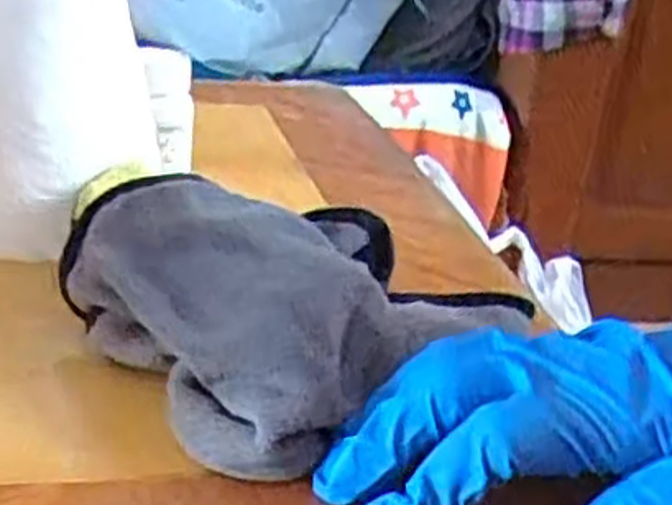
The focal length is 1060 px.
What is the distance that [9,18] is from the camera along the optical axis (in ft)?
1.447

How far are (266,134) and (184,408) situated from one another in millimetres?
357

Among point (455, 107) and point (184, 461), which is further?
point (455, 107)

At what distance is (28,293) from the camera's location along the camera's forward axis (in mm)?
455

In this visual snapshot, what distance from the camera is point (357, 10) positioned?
124.3cm

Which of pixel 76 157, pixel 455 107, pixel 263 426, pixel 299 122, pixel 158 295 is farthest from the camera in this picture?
pixel 455 107

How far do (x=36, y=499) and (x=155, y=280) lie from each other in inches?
3.72

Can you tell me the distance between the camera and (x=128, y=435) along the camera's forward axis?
36.4cm

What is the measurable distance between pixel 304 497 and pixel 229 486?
0.082ft

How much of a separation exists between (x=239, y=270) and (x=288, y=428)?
0.223 feet

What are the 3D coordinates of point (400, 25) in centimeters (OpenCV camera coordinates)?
(7.5, -26.8, 128.4)

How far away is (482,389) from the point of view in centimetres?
33.1

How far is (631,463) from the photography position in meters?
0.324

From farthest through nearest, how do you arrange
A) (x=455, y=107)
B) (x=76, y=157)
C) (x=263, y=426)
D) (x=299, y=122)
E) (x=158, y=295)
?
(x=455, y=107) → (x=299, y=122) → (x=76, y=157) → (x=158, y=295) → (x=263, y=426)

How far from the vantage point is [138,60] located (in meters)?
0.548

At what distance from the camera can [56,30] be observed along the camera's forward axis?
469 millimetres

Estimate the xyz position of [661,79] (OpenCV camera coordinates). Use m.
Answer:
(0.439, -0.231, 1.476)

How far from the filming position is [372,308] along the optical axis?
1.297ft

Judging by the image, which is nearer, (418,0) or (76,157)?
(76,157)

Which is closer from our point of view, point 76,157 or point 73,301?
point 73,301

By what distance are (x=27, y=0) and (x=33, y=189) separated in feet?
0.279

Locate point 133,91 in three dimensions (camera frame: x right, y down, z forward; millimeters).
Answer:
(-106, -84, 556)
